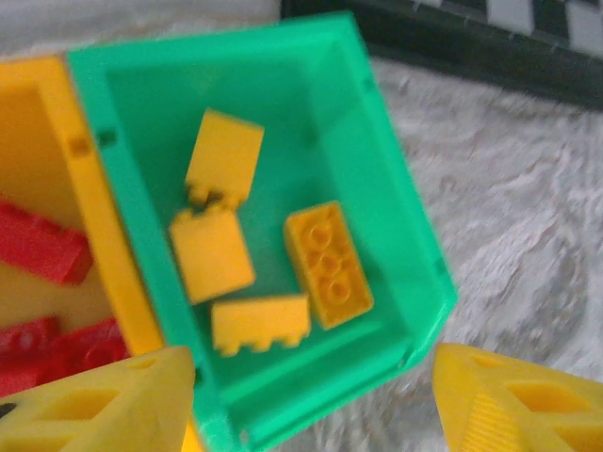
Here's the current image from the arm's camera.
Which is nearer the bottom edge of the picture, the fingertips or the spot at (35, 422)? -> The spot at (35, 422)
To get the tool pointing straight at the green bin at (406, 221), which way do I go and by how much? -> Right by 0.044 metres; up by 0.001 metres
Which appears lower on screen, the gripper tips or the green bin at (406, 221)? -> The gripper tips
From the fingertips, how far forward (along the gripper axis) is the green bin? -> 0.085 metres
